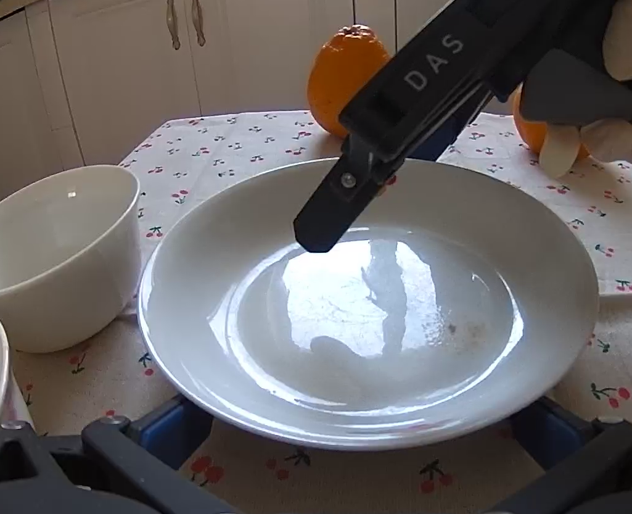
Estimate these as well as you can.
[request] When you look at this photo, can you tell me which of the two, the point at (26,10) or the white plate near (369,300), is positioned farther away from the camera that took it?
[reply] the point at (26,10)
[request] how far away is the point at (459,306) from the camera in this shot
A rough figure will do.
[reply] 18 cm
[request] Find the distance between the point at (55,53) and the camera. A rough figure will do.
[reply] 97 cm
